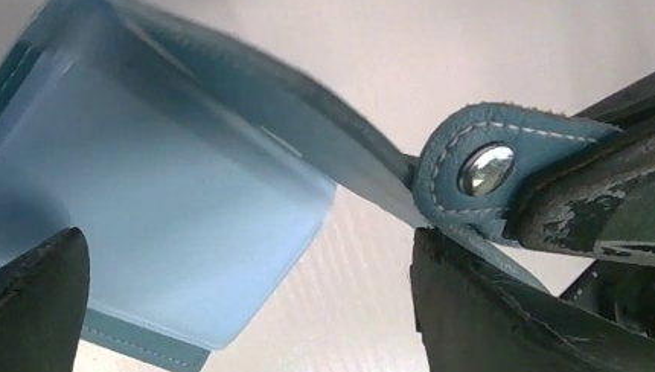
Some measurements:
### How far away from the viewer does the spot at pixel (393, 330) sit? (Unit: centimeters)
around 27 cm

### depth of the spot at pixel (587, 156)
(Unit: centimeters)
around 11 cm

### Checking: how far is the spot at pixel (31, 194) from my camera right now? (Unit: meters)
around 0.14 m

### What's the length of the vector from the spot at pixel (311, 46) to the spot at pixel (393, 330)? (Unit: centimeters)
around 12 cm

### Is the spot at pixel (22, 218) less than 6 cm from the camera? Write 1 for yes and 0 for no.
0

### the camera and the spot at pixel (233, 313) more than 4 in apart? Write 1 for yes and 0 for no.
1

